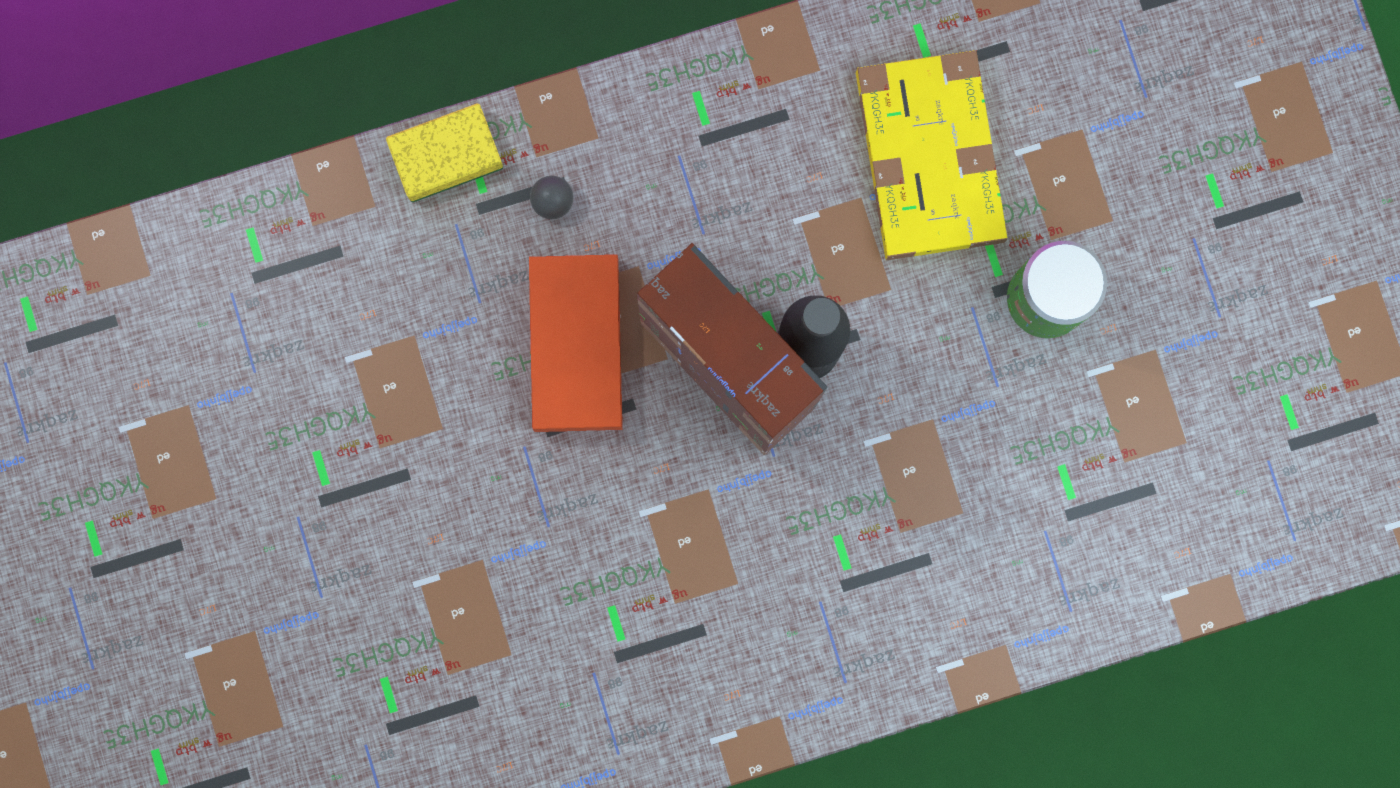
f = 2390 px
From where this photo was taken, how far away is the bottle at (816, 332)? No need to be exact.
~2.0 metres
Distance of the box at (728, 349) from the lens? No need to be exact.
~2.0 metres
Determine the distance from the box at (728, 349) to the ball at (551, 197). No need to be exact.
~0.3 metres
